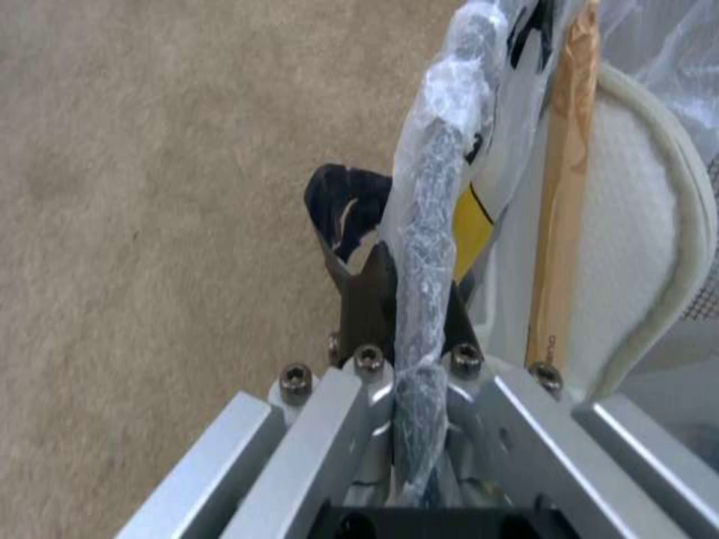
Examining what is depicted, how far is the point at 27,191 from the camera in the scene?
41.7 centimetres

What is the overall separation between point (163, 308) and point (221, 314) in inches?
2.46

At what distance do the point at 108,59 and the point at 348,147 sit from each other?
32.7 cm

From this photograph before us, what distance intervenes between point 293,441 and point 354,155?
15.23 inches

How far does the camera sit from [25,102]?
446 mm

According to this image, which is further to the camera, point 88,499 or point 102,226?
point 102,226

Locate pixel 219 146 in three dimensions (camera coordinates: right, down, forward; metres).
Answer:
(-0.170, -0.115, 0.436)

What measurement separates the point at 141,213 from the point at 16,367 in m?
0.166

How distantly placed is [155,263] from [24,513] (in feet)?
0.675

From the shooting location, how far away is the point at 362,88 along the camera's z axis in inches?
18.07

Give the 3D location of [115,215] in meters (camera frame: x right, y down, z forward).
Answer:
(-0.279, -0.050, 0.411)

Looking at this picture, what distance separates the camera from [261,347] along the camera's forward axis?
378 millimetres

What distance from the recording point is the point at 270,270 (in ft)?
1.308

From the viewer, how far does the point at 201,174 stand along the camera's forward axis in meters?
0.426

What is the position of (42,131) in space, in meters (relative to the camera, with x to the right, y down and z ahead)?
(-0.386, -0.130, 0.437)

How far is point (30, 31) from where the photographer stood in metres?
0.474

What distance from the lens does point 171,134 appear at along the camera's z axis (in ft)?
1.439

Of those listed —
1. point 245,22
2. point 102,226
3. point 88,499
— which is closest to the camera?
point 88,499

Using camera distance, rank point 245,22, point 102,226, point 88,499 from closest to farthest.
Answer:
point 88,499, point 102,226, point 245,22

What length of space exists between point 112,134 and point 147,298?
17.1 centimetres

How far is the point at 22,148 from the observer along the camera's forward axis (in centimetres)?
43.0

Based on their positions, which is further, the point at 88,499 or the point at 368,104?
the point at 368,104

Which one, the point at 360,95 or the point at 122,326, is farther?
the point at 360,95
